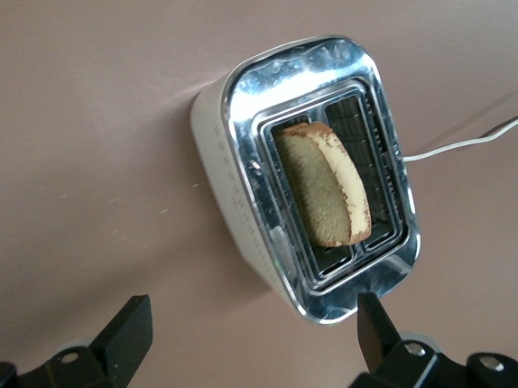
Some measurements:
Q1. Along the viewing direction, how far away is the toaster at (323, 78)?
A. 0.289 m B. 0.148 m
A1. A

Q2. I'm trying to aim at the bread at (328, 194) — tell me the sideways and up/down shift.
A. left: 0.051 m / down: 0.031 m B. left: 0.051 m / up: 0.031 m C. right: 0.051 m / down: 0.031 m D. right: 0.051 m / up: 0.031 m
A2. D

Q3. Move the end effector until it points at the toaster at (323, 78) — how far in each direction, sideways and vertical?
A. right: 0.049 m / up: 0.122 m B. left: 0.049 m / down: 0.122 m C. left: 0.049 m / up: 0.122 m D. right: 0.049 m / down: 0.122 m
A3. A

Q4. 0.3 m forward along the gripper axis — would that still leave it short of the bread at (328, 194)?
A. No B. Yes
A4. A

